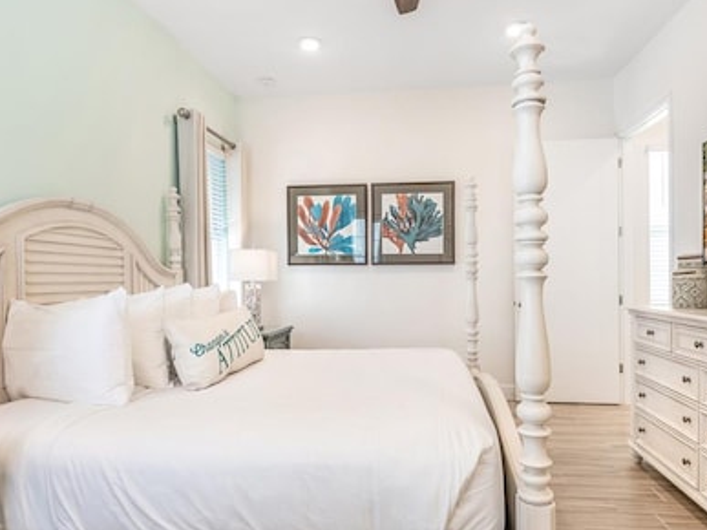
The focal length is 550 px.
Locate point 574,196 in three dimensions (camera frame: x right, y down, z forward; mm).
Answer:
(1846, -570, 4724)

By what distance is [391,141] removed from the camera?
16.5 ft

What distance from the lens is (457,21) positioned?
11.9ft

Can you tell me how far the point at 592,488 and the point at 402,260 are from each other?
8.20 feet

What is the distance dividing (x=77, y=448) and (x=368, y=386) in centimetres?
108

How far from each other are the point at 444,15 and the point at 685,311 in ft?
7.35

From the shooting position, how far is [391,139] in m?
5.02

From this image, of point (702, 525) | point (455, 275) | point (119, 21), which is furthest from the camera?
point (455, 275)

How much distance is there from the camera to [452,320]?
16.2 feet

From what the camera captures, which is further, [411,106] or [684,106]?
[411,106]

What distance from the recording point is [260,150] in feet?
16.9

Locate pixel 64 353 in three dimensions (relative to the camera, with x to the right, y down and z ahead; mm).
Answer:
(-1092, 335, 1988)

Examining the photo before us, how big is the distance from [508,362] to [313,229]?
2.12 meters

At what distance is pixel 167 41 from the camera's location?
3.67m

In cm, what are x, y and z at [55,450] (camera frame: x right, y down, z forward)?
(-89, 55, 156)

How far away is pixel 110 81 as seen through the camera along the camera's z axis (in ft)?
9.80

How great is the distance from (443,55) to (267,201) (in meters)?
2.01

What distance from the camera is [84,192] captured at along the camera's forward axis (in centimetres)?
274

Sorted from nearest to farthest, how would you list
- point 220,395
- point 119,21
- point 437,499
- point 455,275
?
point 437,499 → point 220,395 → point 119,21 → point 455,275

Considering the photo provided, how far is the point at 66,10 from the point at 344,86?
2.63 m

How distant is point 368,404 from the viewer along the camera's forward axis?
186cm

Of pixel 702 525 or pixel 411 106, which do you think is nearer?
pixel 702 525

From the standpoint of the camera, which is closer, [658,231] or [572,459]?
[572,459]
